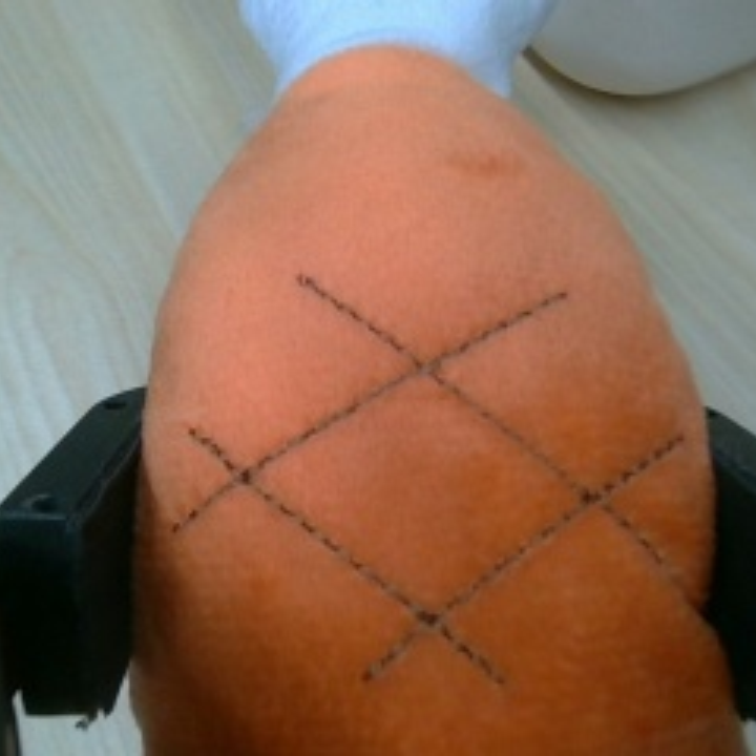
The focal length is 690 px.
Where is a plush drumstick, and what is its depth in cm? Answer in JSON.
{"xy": [426, 530], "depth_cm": 6.5}
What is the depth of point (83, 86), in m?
0.191
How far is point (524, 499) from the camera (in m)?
0.065
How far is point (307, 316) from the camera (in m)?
0.068
